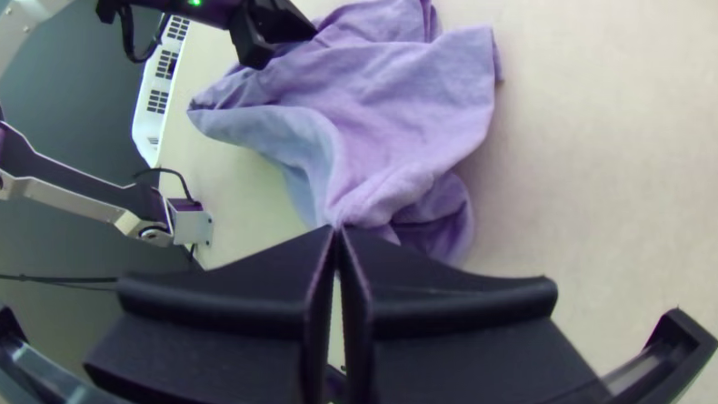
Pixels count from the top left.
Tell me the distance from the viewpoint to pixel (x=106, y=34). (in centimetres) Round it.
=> Approx. 95 cm
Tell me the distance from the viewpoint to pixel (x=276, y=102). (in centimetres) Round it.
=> Approx. 28 cm
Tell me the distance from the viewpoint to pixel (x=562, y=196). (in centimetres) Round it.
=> Approx. 18 cm
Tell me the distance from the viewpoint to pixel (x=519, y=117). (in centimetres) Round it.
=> Approx. 19 cm
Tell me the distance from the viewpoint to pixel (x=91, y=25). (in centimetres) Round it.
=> Approx. 87 cm
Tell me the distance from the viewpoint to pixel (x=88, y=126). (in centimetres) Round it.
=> Approx. 102 cm
